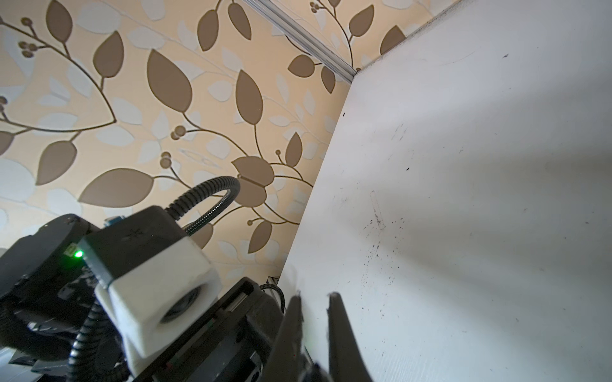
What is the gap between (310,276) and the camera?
0.511 meters

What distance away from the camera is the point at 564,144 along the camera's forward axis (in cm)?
21.0

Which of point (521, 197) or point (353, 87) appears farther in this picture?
point (353, 87)

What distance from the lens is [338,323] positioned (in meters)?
0.075

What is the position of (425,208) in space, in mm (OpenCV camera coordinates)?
(163, 32, 315)

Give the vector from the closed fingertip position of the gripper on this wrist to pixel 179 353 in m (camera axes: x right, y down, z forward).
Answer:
(-0.077, 0.040, 0.030)

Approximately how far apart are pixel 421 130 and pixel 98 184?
748 millimetres

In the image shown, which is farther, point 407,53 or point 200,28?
point 200,28

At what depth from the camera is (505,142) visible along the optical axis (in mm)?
256

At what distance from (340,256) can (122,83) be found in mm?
666

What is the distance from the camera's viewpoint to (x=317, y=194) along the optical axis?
0.645m

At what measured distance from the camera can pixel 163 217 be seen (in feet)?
0.307

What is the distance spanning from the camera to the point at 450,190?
29.3cm

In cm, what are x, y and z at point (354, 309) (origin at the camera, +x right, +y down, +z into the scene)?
(6.8, 19.4, 35.9)

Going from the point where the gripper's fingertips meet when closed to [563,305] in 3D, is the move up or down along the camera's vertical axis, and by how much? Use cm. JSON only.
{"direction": "down", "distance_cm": 4.1}

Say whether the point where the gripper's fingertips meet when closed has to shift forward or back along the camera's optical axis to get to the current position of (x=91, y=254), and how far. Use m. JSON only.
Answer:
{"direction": "back", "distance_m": 0.018}

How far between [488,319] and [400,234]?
0.140m

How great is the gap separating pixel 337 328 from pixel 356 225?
1.220 ft

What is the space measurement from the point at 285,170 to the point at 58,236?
606 mm

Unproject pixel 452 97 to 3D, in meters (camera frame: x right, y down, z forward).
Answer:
(0.224, -0.133, 0.347)

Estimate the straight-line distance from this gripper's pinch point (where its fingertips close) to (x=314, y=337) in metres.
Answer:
0.396

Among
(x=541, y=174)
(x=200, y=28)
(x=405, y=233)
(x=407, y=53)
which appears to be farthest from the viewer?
(x=200, y=28)

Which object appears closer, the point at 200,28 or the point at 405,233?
the point at 405,233

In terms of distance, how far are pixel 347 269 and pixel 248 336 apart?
293mm

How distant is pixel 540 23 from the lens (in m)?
0.272

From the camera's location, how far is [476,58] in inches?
13.21

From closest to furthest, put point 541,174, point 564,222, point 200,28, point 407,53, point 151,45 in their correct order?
point 564,222 < point 541,174 < point 407,53 < point 151,45 < point 200,28
